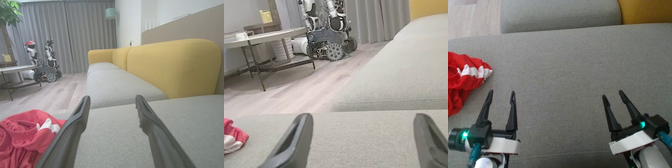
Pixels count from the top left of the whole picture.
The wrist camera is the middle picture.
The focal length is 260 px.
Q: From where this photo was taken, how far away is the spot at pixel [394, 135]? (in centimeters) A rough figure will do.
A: about 40 cm
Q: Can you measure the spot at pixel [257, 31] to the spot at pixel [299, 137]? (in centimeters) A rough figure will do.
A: about 326 cm
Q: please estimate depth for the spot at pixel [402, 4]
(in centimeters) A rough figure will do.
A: about 366 cm
